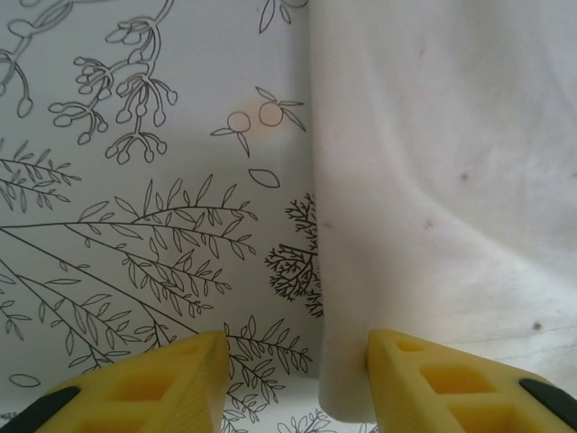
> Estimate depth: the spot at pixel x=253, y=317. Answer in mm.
103
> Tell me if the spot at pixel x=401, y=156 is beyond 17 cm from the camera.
no
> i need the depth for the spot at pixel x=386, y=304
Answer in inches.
4.2
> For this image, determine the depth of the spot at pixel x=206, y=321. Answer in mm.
101
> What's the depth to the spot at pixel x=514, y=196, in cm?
10.4
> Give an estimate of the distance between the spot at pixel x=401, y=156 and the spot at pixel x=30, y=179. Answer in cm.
10.1
